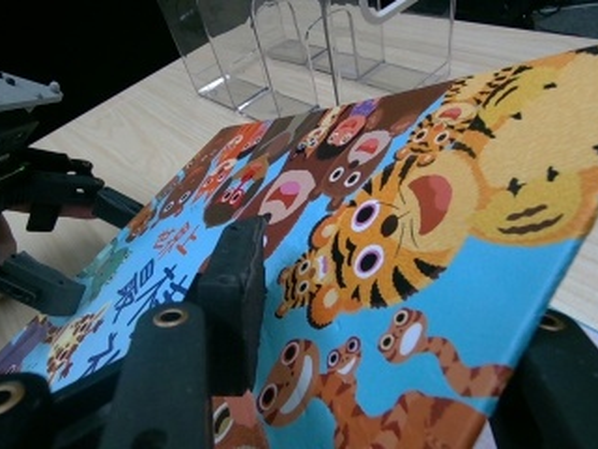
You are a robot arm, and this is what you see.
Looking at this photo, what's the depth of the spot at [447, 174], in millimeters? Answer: 87mm.
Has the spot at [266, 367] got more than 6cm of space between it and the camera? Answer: Yes.
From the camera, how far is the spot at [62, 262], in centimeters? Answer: 32.3cm.
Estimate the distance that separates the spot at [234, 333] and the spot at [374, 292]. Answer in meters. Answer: 0.029m.
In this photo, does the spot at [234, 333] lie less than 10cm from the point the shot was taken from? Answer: Yes.
